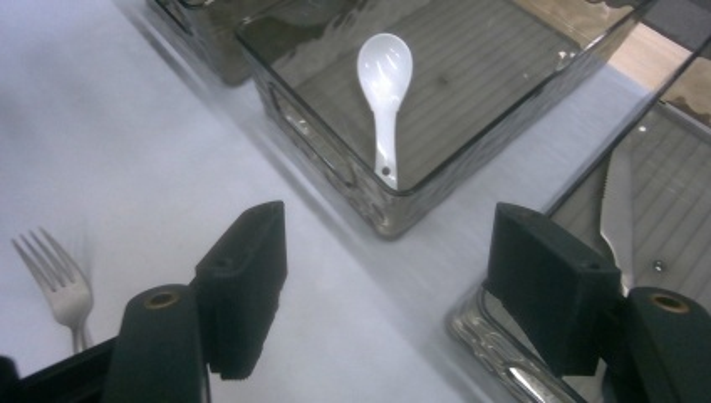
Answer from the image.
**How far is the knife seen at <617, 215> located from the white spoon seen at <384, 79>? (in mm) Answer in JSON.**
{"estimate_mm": 191}

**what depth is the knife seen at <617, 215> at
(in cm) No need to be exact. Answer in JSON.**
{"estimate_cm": 25}

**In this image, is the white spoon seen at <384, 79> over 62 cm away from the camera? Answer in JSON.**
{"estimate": false}

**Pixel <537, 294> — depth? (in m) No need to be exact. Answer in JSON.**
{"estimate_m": 0.08}

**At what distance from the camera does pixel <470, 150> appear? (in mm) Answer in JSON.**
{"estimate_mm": 192}

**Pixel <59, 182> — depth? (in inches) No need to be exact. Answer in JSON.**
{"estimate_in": 10}

